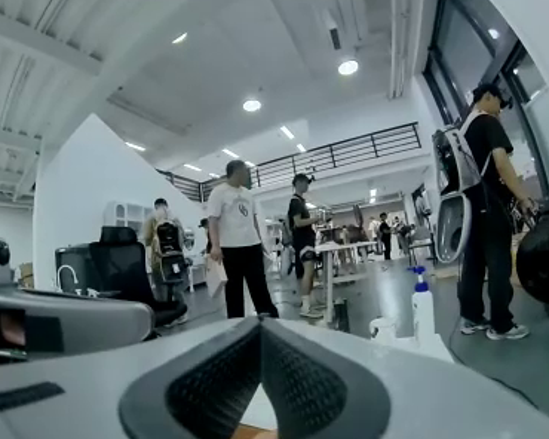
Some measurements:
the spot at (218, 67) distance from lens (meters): 5.18
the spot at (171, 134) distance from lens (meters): 7.60
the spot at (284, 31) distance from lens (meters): 4.35
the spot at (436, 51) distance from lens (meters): 3.42
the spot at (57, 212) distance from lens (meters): 2.26
